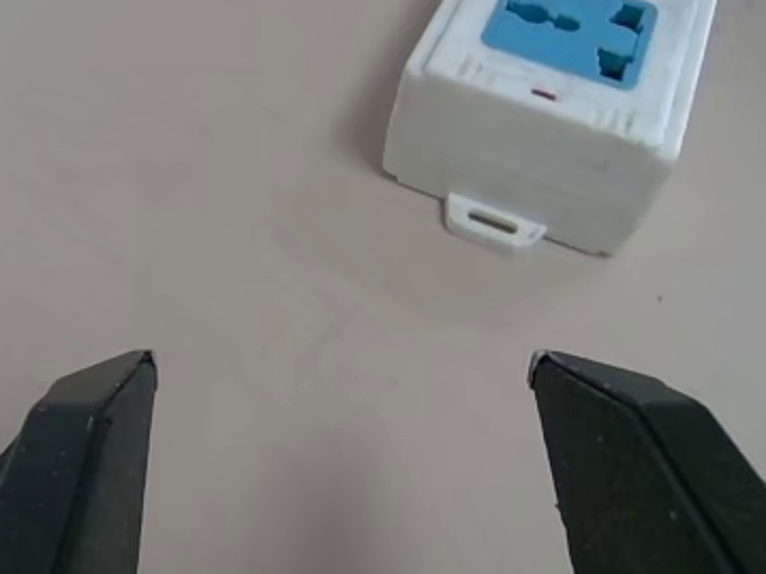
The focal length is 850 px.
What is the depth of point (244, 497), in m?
0.140
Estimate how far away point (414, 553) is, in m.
0.134
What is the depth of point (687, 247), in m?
0.179
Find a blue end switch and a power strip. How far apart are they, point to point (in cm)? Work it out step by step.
Blue end switch: pixel (572, 26), depth ≈ 17.9 cm
Power strip: pixel (548, 84), depth ≈ 16.6 cm
Gap across the image ≈ 1.9 cm
Depth gap = 17.9 - 16.6 = 1.3 cm
Total distance = √(gap across the image² + depth gap²) = √(1.9² + 1.3²) = 2.3 cm
